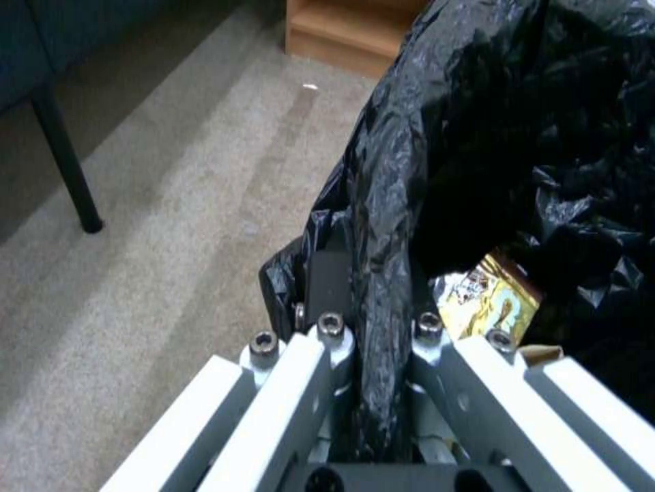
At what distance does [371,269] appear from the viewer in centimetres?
9.8

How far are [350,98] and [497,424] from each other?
839 millimetres

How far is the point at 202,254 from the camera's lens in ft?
1.694

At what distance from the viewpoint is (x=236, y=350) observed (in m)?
0.434

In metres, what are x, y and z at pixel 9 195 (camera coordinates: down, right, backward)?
(-0.060, -0.508, -0.526)

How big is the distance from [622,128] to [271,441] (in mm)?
215

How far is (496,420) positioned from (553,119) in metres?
0.163

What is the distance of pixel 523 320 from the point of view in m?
0.230

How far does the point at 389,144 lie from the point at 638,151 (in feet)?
0.528

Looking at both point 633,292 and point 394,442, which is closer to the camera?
point 394,442

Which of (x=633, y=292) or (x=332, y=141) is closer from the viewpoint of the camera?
(x=633, y=292)

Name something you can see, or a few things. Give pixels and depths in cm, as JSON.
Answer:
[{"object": "black liner", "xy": [382, 225], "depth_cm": 10.1}]

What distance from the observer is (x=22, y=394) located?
373mm

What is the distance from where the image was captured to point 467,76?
133 millimetres

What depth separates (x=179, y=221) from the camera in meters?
0.546

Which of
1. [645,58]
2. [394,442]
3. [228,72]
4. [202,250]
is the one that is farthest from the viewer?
[228,72]

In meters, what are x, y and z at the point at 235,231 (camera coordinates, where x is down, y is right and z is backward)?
(-0.017, -0.150, -0.550)

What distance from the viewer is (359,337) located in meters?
0.097
